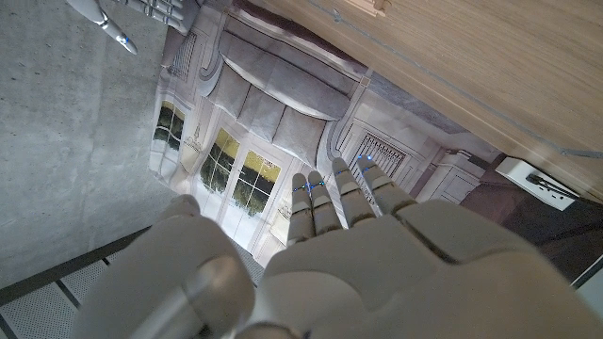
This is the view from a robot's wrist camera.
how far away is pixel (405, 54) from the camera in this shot 38.9 cm
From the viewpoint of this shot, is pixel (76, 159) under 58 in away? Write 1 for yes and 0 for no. 1
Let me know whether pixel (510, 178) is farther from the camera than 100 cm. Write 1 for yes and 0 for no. 0
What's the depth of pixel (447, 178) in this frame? 67.2 cm
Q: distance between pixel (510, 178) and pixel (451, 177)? 13.3 cm
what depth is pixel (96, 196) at 106.7 cm
